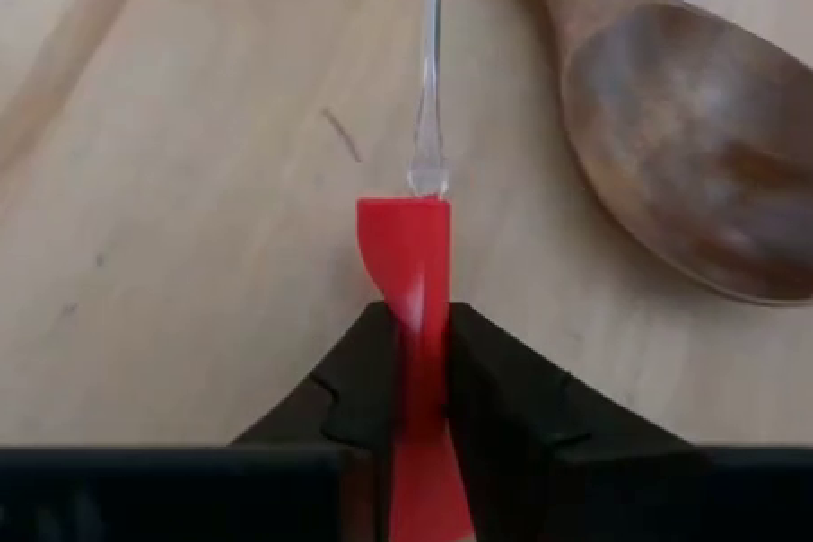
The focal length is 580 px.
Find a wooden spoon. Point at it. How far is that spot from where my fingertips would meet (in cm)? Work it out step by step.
Where the fingertips would meet: pixel (415, 328), depth ≈ 10.9 cm
Wooden spoon: pixel (691, 169), depth ≈ 11.2 cm
Ahead = object depth - fingertip depth = 11.2 - 10.9 = 0.3 cm
Right of the fingertips ≈ 5.4 cm
Down from the fingertips ≈ -3.0 cm
Straight-line distance = sqrt(ahead^2 + right^2 + down^2) = sqrt(0.3^2 + 5.4^2 + (-3.0)^2) = 6.2 cm
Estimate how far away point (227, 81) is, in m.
0.121
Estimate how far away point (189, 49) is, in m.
0.122
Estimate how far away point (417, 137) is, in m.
0.122
